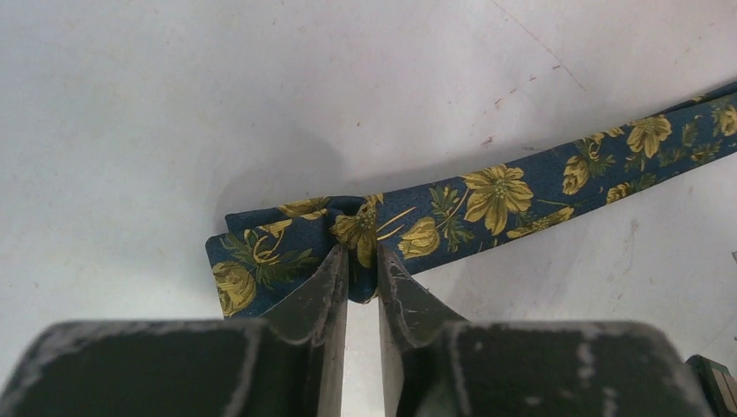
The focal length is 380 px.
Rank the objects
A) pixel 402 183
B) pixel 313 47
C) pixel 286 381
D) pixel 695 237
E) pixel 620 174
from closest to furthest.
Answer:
pixel 286 381 → pixel 313 47 → pixel 402 183 → pixel 620 174 → pixel 695 237

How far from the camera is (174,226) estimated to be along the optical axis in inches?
5.56

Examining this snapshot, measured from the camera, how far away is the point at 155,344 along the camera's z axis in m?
0.033

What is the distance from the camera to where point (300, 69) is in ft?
0.496

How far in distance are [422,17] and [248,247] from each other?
126 millimetres

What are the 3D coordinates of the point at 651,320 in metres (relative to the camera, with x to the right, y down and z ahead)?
(0.226, 0.090, 0.299)

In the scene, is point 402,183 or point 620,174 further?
point 620,174

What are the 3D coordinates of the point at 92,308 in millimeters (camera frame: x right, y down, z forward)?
(-99, 36, 134)

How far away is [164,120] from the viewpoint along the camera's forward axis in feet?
0.440

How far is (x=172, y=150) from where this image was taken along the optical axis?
13.7 cm

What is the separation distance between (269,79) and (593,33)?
191 millimetres

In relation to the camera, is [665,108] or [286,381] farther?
[665,108]

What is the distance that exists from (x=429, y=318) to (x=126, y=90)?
0.124 metres

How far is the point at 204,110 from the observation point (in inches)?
5.47

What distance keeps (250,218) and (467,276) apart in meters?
0.122

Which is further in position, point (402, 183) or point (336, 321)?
point (402, 183)

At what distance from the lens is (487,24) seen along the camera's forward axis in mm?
186

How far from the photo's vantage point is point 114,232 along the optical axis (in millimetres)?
133

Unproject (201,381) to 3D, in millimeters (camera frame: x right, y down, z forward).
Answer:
(-14, 14, 31)

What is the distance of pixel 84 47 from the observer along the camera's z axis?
0.121 metres

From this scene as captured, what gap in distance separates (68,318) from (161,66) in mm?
96

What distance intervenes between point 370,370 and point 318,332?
13.8 centimetres

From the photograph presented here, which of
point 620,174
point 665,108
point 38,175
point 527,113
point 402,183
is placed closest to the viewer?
point 38,175
